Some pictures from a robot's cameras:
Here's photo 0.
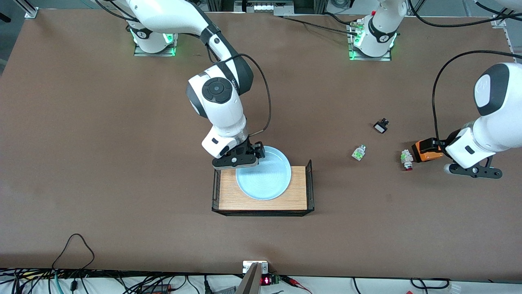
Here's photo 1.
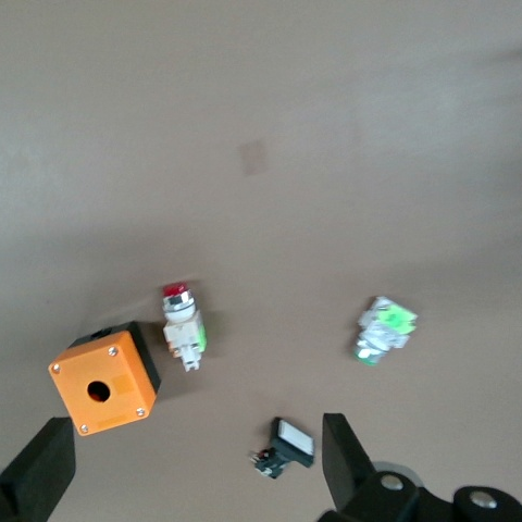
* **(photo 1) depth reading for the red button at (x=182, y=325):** 400 mm.
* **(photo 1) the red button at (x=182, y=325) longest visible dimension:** 85 mm.
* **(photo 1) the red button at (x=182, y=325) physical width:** 39 mm.
